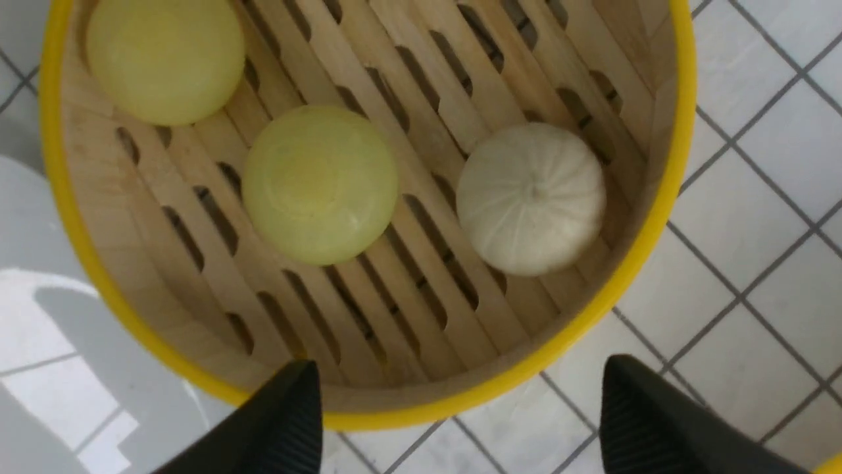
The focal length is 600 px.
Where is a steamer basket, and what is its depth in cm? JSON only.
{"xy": [428, 331], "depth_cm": 22.9}
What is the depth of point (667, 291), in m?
0.261
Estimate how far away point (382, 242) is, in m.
0.236
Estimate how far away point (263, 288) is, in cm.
23.7
